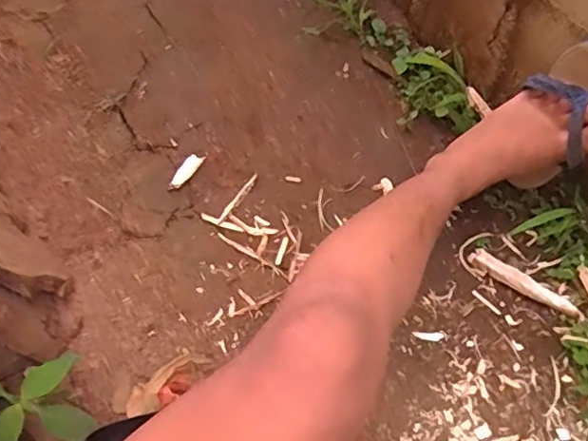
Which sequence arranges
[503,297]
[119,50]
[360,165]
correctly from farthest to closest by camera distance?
[119,50] > [360,165] > [503,297]

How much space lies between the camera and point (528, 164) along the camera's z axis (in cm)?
65.2

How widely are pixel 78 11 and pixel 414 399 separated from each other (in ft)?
2.504

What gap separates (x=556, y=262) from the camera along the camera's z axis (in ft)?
2.314

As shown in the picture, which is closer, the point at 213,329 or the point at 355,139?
the point at 213,329

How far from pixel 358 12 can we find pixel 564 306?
1.694ft

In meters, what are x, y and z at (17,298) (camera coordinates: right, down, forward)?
(-0.245, 0.070, 0.528)

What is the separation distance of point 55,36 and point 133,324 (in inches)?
19.52

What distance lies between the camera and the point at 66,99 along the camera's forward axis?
830 mm

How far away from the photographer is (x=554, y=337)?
67.5 centimetres

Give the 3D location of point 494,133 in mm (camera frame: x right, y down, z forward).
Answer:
(230, -100, 662)

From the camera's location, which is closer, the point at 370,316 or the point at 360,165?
the point at 370,316

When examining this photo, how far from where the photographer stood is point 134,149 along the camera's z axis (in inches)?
30.77

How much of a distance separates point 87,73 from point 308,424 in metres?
0.671

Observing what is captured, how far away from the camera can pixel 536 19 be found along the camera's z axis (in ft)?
2.110

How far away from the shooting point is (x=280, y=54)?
0.879m

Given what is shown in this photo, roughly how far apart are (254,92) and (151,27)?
0.676ft

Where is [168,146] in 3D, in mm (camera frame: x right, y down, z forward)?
(-166, -98, 780)

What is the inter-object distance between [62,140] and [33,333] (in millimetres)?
313

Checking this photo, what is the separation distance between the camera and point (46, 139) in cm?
77.8

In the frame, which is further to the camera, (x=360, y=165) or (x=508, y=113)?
(x=360, y=165)

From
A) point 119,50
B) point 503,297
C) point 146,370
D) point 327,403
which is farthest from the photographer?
point 119,50

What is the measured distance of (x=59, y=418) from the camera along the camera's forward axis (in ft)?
1.570
